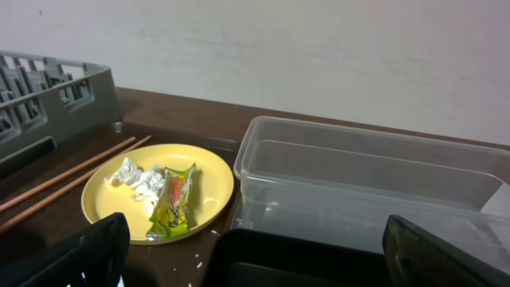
1. Determine if the end effector, advanced 17 inches along its pointing direction, would still be short of the yellow plate at [105, 198].
No.
2. Determine if the end effector, advanced 2 inches along its pointing direction, would still be short of the brown tray at [153, 260].
Yes.
3. Left/right offset of the yellow plate at [105, 198] with respect to the end effector? Give it in inches. A rough figure will do. Positive means right.
-7
